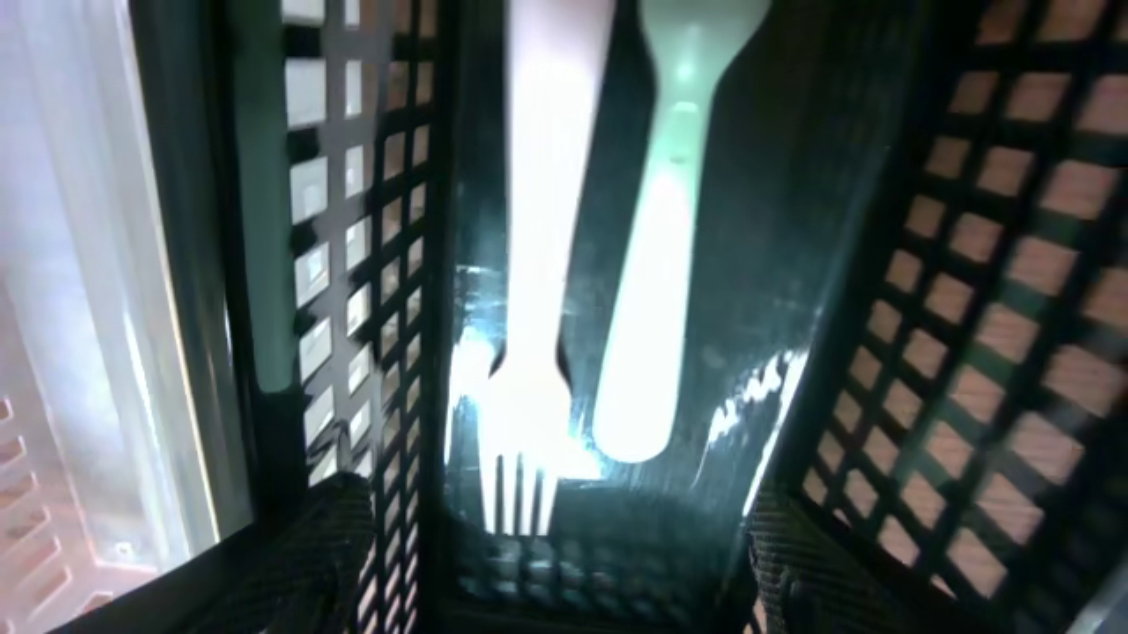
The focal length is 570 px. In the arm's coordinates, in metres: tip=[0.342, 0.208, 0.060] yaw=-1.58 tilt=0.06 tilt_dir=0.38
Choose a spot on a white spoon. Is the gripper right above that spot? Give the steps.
White spoon: pixel (698, 32)
Going straight down, the gripper lands at: (565, 353)
Gap right in the image ~ 0.027 m
Gap up in the image ~ 0.078 m
Image right, in the arm's axes = (cos(yaw), sin(yaw)) = (cos(-1.58), sin(-1.58)) = (-0.009, -1.000)
Image up, in the arm's axes = (-sin(yaw), cos(yaw)) = (1.000, -0.009)
Move = gap right * image right + gap up * image up = 0.027 * (-0.009, -1.000) + 0.078 * (1.000, -0.009) = (0.078, -0.028) m
Target = tip + move = (0.342, 0.208) + (0.078, -0.028) = (0.420, 0.180) m
Distance to move = sqrt(0.078**2 + (-0.028)**2) = 0.083 m
Lined up (within 0.02 m)? 0.083 >= 0.02, so no
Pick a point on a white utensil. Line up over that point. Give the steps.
White utensil: pixel (541, 404)
Going straight down, the gripper lands at: (565, 353)
Gap right in the image ~ -0.006 m
Gap up in the image ~ -0.016 m
Image right, in the arm's axes = (cos(yaw), sin(yaw)) = (cos(-1.58), sin(-1.58)) = (-0.009, -1.000)
Image up, in the arm's axes = (-sin(yaw), cos(yaw)) = (1.000, -0.009)
Move = gap right * image right + gap up * image up = -0.006 * (-0.009, -1.000) + (-0.016) * (1.000, -0.009) = (-0.016, 0.006) m
Target = tip + move = (0.342, 0.208) + (-0.016, 0.006) = (0.326, 0.214) m
Distance to move = sqrt((-0.016)**2 + 0.006**2) = 0.017 m
Lined up to begin with (within 0.02 m)? 0.017 < 0.02, so yes
